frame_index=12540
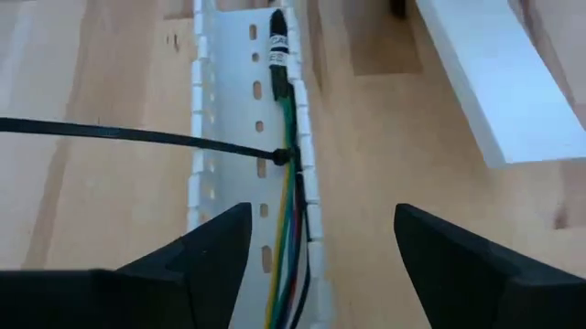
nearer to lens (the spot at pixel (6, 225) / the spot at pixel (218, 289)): The spot at pixel (218, 289)
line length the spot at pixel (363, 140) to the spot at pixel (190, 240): 5 inches
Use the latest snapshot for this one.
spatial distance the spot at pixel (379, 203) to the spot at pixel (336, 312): 2 inches
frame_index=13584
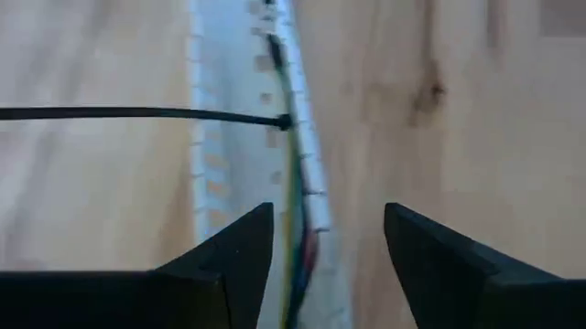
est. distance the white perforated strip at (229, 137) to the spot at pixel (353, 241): 3 inches
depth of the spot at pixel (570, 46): 6 inches
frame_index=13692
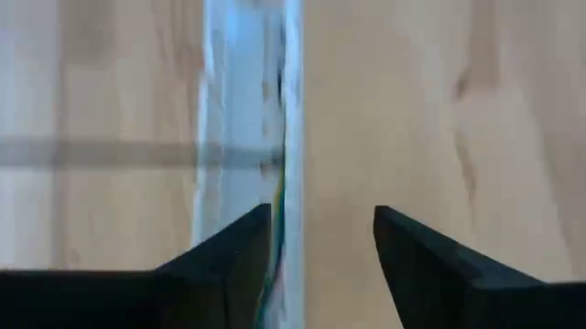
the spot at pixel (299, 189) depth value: 7 inches
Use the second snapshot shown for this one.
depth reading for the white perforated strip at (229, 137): 6 inches
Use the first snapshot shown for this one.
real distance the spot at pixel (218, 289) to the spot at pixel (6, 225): 6 inches
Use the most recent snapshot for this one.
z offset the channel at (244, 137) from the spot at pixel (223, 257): 5 inches
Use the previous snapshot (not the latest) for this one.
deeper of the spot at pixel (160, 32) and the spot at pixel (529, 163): The spot at pixel (160, 32)
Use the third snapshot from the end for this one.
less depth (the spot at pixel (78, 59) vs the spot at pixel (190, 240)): The spot at pixel (190, 240)
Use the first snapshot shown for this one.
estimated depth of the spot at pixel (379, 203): 6 inches
